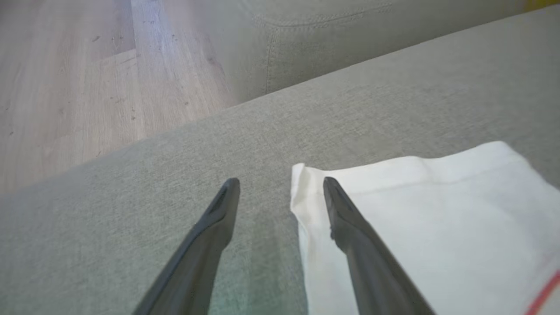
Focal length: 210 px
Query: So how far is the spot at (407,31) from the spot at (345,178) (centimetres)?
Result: 30.8
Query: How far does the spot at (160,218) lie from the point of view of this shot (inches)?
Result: 5.0
